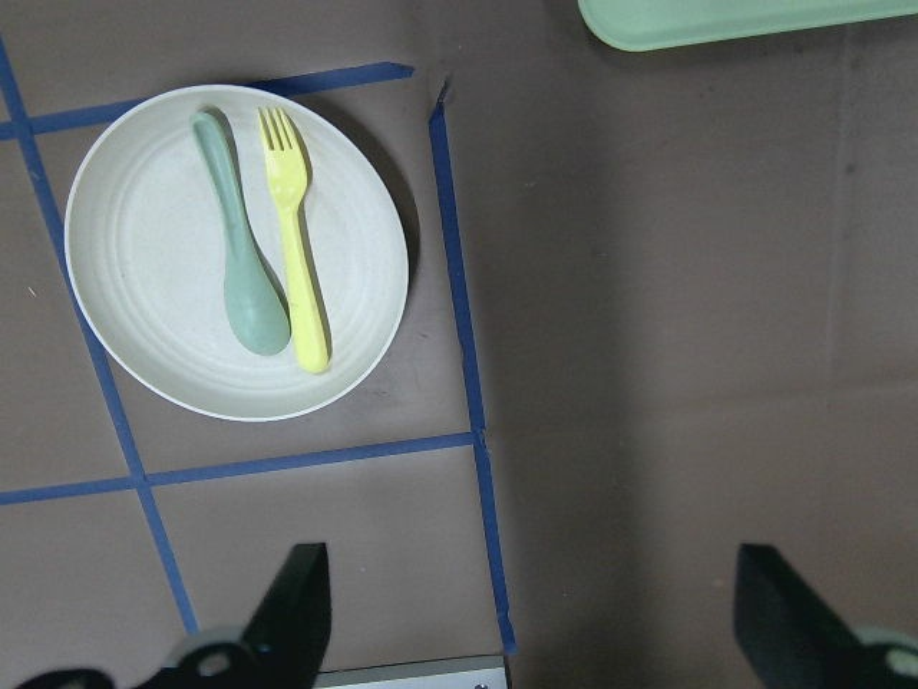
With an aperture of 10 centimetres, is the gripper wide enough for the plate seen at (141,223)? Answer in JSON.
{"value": false}
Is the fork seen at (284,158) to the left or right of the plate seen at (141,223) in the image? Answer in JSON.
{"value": "right"}
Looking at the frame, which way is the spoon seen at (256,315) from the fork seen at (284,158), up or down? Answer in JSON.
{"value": "down"}
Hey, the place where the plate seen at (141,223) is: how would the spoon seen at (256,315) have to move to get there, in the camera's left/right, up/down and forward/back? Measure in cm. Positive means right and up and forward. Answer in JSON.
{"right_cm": -6.8, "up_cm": 5.6, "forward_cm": -1.1}
